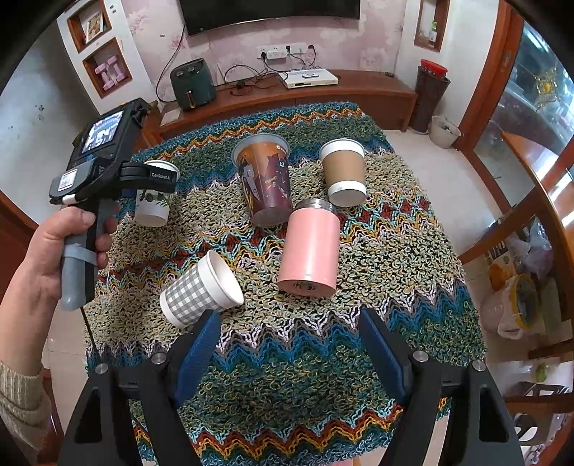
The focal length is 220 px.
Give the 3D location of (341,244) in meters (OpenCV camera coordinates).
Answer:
(0.070, -0.012, 0.298)

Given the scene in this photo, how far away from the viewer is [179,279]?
9.02 inches

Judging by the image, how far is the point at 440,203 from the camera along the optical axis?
110.7cm

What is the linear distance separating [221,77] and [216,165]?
1315 millimetres

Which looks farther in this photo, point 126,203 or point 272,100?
point 272,100

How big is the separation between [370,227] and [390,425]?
0.915ft

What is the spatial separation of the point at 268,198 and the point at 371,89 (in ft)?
4.416

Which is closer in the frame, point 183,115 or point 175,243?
point 175,243

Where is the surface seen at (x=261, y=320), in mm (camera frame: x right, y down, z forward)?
(-35, 83, 263)

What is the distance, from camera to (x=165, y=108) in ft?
3.642

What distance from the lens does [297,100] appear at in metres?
1.063

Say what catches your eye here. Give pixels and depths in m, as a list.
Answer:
- brown printed cup [266, 183]: 0.265 m
- kraft-sleeved paper cup [344, 172]: 0.276 m
- pink metal tumbler [310, 247]: 0.229 m
- grey checked paper cup [201, 290]: 0.214 m
- wooden sideboard [323, 93]: 1.039 m
- zigzag woven cloth [395, 272]: 0.274 m

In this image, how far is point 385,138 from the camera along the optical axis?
1.268ft

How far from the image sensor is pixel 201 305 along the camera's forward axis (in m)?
0.217

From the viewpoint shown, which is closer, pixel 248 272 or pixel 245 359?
pixel 245 359

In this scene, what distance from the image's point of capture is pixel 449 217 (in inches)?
42.04

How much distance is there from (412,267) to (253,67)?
1579 mm

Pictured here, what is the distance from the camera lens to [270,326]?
26.0 cm
